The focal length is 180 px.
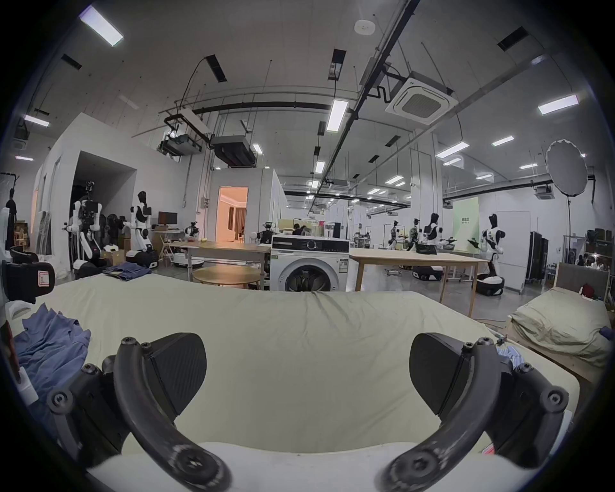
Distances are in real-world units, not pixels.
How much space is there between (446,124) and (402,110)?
13.328 ft

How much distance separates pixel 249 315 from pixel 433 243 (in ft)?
13.987

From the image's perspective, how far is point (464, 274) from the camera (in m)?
3.726

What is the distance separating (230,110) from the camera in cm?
490.8

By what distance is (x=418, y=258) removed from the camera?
1.358 m

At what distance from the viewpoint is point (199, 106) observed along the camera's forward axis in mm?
4014

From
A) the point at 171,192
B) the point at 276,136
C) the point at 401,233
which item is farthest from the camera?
the point at 276,136

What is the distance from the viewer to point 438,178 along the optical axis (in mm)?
5399

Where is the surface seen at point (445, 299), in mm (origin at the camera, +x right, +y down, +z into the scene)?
(2221, 854, 2315)

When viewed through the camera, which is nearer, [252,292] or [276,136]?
[252,292]

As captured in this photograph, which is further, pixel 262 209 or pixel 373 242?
pixel 373 242

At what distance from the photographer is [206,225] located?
586.8 cm

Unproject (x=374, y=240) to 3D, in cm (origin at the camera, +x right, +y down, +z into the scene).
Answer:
(283.3, -24.2, 738.5)

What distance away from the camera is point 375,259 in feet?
4.333

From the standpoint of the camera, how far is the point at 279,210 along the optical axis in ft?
26.874

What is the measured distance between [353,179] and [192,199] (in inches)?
289.15

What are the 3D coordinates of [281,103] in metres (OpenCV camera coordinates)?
(-0.569, -3.075, 3.138)

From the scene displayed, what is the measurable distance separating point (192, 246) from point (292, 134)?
749.9cm

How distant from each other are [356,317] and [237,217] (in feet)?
22.563

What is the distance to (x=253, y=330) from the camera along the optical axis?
508 mm

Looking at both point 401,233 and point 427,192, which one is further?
point 401,233

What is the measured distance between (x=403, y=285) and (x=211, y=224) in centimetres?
624.2

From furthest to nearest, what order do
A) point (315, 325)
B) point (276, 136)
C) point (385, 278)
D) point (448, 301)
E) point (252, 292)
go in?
point (276, 136), point (385, 278), point (448, 301), point (252, 292), point (315, 325)
